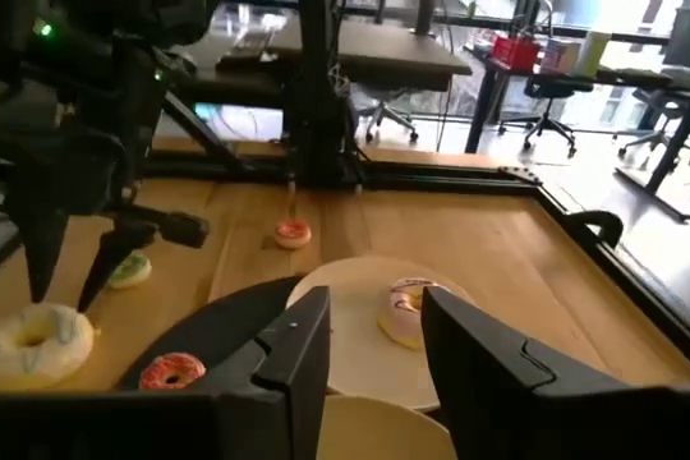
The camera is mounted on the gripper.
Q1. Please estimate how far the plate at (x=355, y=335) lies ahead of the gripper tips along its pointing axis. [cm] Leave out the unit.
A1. 24.7

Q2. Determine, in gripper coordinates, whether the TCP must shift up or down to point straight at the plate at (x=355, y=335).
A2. down

